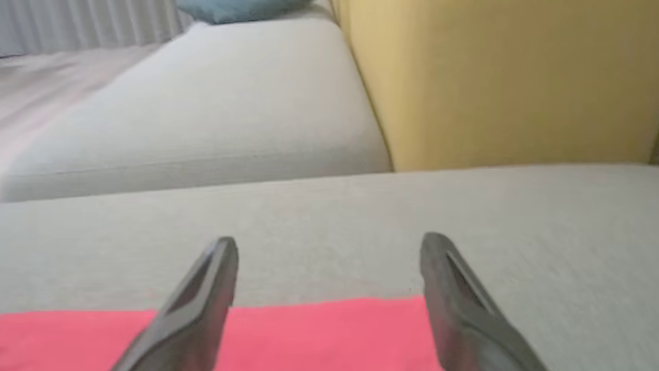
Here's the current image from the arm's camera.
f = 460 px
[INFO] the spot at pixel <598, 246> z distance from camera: 31 cm
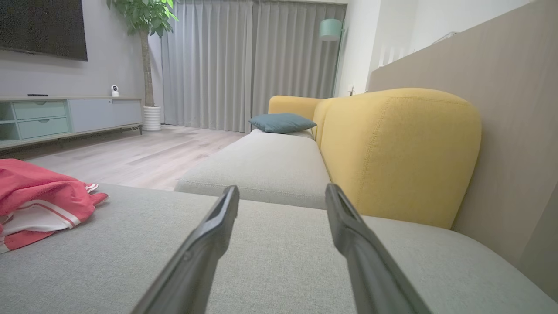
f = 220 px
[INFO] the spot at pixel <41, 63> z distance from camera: 195 cm
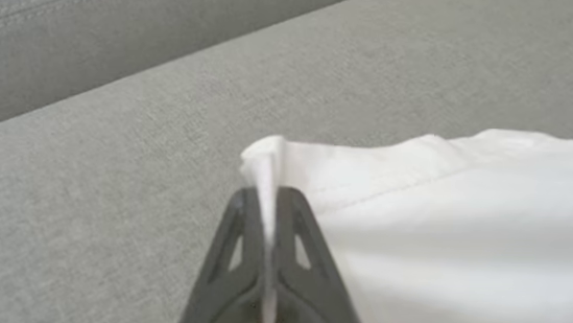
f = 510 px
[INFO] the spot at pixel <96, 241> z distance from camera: 19 cm
